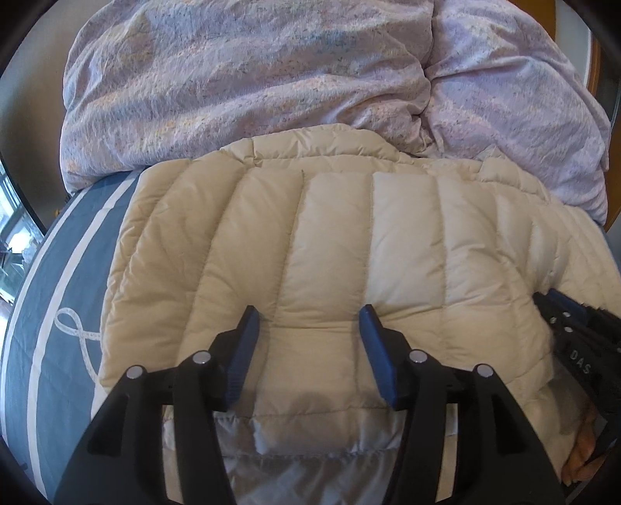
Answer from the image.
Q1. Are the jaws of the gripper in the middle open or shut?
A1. Open

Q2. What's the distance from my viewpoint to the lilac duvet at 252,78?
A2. 214 millimetres

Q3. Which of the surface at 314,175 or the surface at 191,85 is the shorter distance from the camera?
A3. the surface at 314,175

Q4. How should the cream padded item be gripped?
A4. Gently, by a fold or edge

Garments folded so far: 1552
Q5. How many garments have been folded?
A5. 1552 garments

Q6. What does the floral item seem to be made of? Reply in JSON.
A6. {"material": "fabric"}

